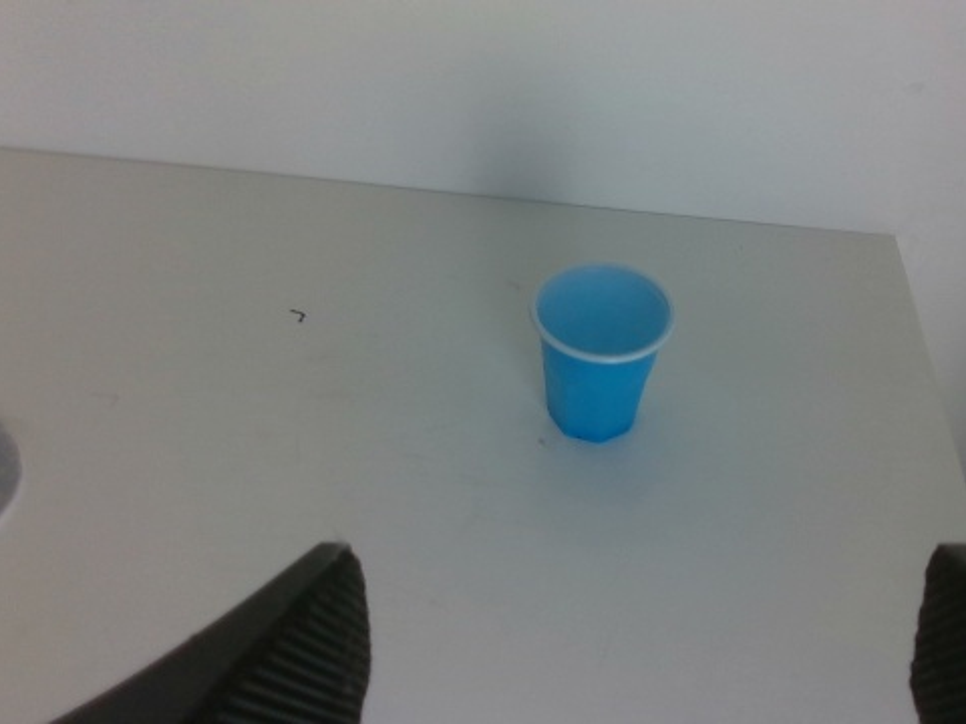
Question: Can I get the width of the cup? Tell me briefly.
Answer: From the image, the width of the cup is estimated at 2.3 inches.

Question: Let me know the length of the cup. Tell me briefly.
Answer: Judging from the image, the cup is about 3.5 inches long.

